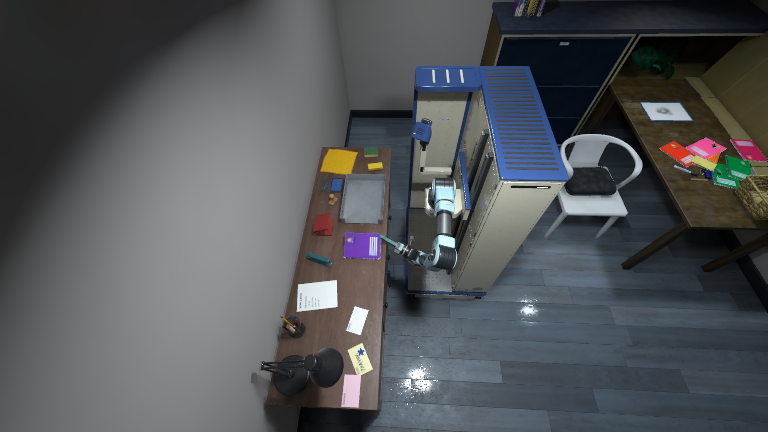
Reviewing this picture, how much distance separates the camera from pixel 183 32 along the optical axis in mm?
847

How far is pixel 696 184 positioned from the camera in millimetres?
2044

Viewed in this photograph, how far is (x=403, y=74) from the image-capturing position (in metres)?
3.165

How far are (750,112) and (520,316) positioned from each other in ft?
7.331

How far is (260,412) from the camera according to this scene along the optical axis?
4.553ft

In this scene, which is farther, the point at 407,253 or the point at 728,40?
the point at 728,40

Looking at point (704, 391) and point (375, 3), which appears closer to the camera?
point (704, 391)

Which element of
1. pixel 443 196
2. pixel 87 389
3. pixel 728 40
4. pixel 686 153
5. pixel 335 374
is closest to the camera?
pixel 87 389

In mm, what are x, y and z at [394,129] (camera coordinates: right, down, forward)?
(118, -973, 3502)

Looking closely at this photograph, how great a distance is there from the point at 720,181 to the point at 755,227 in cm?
34.8

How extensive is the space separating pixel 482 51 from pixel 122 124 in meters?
3.026

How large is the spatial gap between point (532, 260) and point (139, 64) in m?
2.686

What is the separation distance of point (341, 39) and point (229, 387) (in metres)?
2.883

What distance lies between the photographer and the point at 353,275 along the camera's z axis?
5.594 feet

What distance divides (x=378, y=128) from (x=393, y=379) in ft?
8.289

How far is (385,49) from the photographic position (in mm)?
2960

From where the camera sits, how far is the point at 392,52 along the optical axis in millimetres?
2981

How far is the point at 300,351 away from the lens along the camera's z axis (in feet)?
4.921

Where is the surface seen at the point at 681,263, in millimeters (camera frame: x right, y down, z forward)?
(2415, 386, 2528)

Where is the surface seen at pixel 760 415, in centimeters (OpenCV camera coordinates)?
(236.9, 125.5, 196.0)

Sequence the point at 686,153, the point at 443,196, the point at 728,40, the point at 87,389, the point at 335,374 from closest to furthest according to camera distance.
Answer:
the point at 87,389, the point at 335,374, the point at 443,196, the point at 686,153, the point at 728,40

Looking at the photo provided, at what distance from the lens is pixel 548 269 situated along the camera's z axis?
2.536 metres

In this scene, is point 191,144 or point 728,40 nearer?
point 191,144
